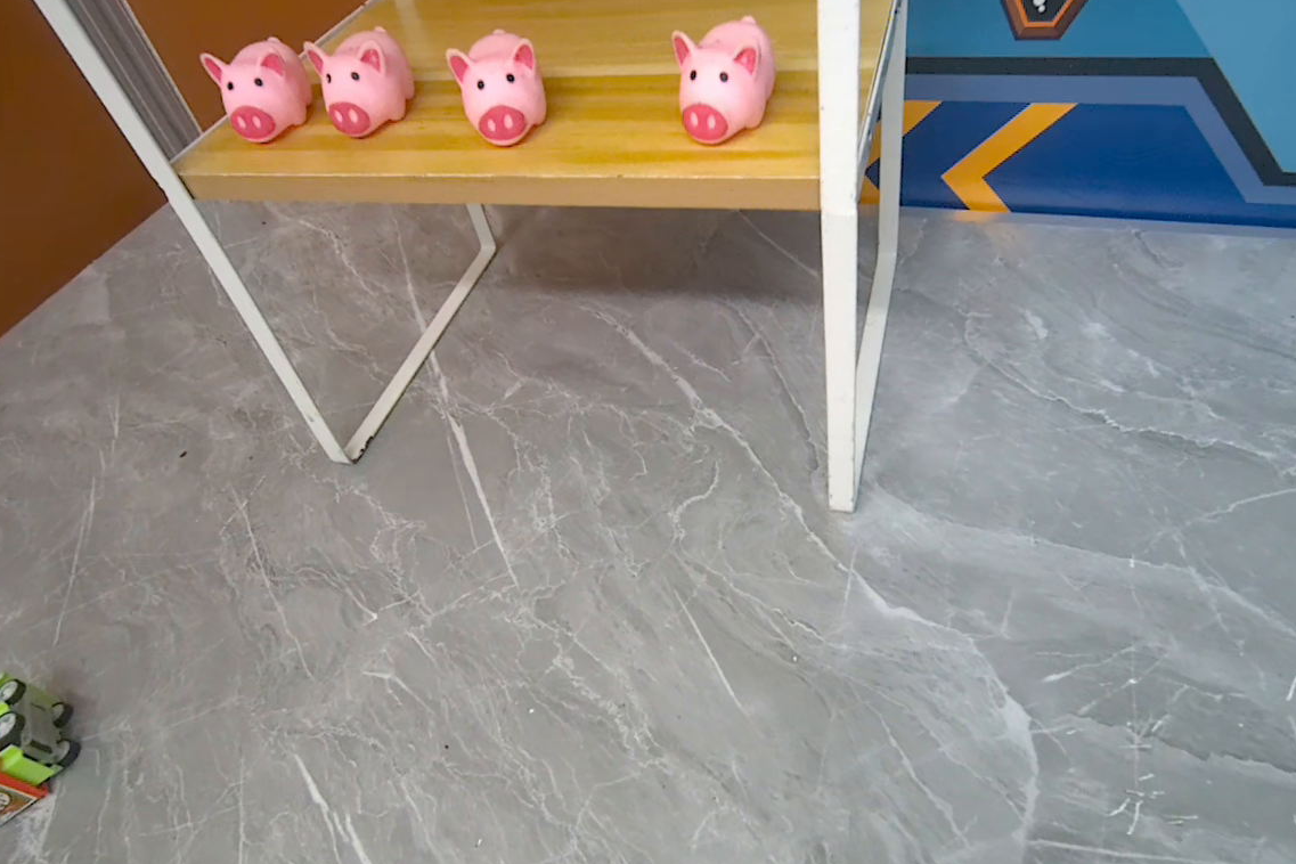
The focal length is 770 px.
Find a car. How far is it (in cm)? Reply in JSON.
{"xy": [31, 742], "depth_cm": 32.9}
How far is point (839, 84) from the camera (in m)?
0.226
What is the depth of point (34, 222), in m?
0.646
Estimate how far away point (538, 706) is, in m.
0.332
